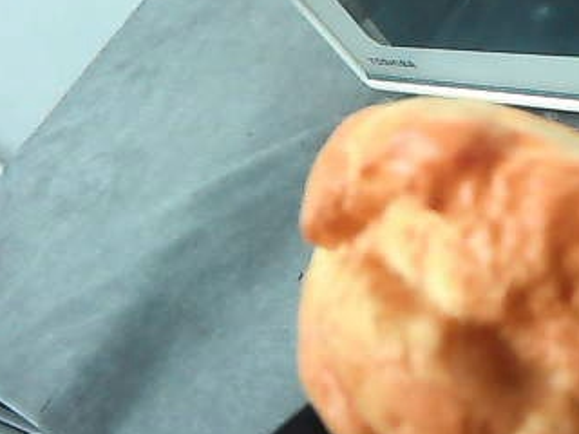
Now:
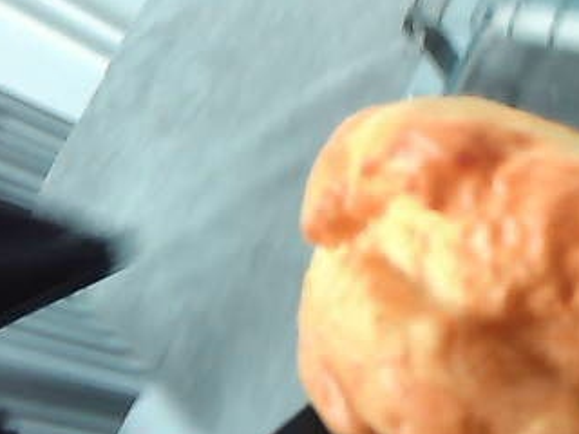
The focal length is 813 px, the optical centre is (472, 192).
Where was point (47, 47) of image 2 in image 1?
out of view
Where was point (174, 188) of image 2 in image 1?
[71, 260]
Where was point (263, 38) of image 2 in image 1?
[171, 135]
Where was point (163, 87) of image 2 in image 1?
[65, 177]
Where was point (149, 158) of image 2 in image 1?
[45, 236]
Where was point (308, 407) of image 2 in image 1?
on the gripper
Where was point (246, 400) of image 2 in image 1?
[135, 425]
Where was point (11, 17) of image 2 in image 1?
out of view
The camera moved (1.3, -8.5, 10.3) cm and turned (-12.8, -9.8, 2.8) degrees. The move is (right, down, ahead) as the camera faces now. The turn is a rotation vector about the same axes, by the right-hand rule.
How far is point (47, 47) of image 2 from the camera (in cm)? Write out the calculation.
Match in image 1: out of view, so can't triangulate
Depth ≈ 145.7 cm
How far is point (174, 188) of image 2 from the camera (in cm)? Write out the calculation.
Match in image 1: (71, 260)
Lens distortion: small
Corrected for the turn = (71, 260) rotated by (12.8, 9.8, -2.8) degrees = (230, 94)
Parallax in y = 94 − 188 = -94 px
Pixels from centre = 94 − 192 = -98 px
Depth = (focal length × move down − pixels from centre × move ahead) ÷ parallax = (813 × (-8.5) − (-98) × 10.3) ÷ (-94) = (-6910.5 − (-1009.4)) ÷ (-94) = -5901.1 ÷ (-94) = 62.8 cm
